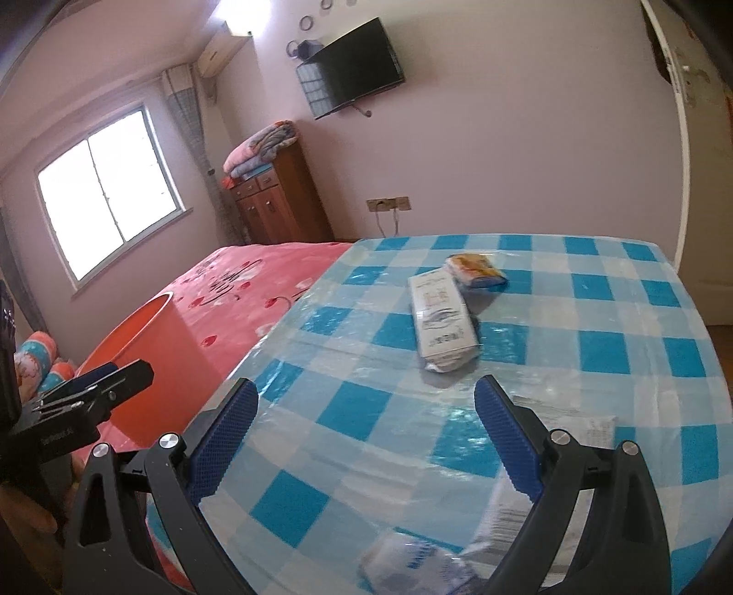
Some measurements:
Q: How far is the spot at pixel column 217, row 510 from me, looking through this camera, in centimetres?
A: 17.9
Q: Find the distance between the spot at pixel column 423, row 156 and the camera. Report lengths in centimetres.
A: 141.5
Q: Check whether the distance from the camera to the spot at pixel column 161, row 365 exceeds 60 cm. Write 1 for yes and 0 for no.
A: 0
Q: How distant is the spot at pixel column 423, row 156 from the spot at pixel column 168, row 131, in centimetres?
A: 252.3
